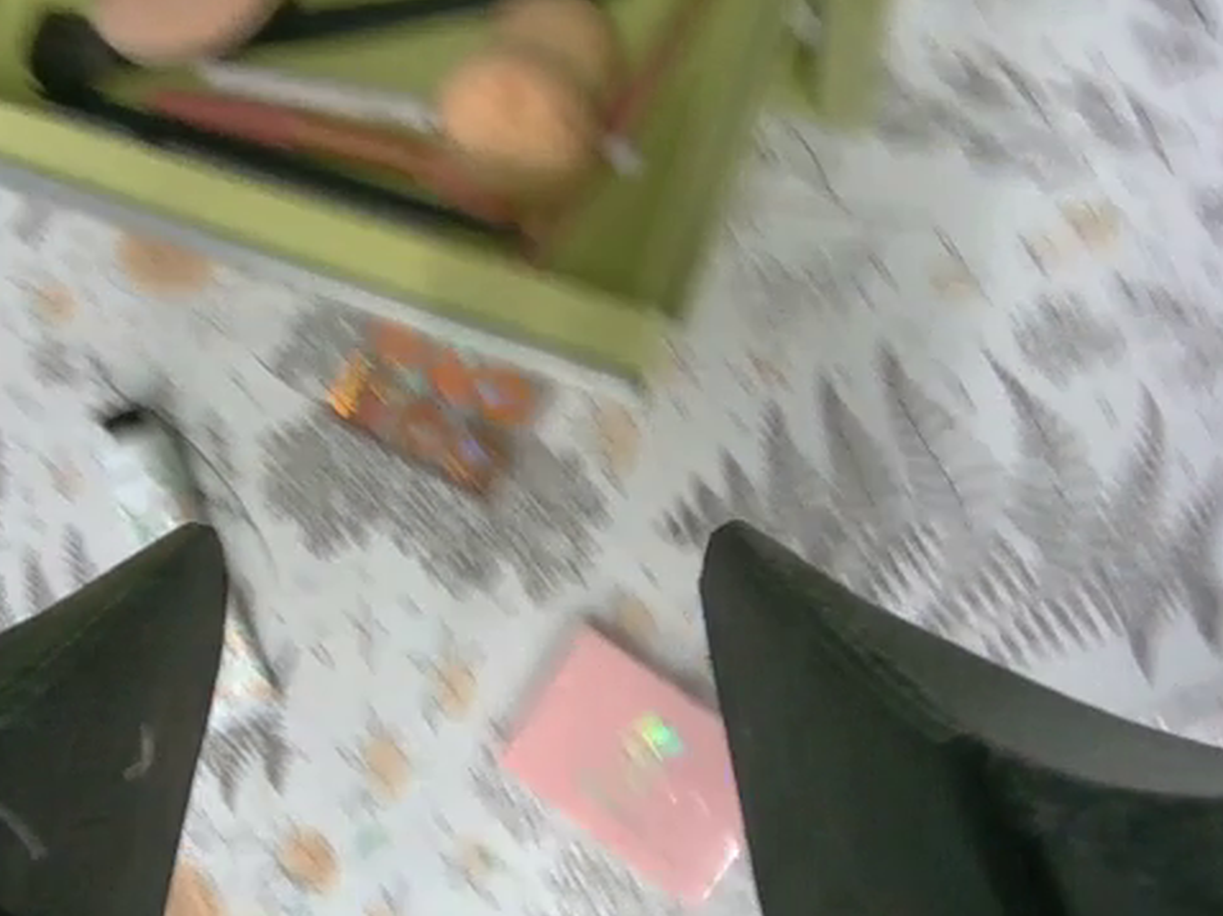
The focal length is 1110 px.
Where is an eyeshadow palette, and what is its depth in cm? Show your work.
Position in the image: (438, 405)
Opposite edges: (350, 355), (511, 440)
Span in the image = √((511 - 350)² + (440 - 355)²) = 182 px
True span ≈ 6.3 cm
Distance from the camera = focal length · true span / span in the image = 1110 · 6.3 / 182 = 38.4 cm
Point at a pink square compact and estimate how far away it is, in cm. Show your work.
Position in the image: (620, 745)
Opposite edges: (594, 835), (689, 699)
Span in the image = √((689 - 594)² + (835 - 699)²) = 166 px
True span ≈ 5.0 cm
Distance from the camera = focal length · true span / span in the image = 1110 · 5.0 / 166 = 33.4 cm
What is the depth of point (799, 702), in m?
0.105
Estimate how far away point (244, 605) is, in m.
0.382
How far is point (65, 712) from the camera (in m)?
0.091
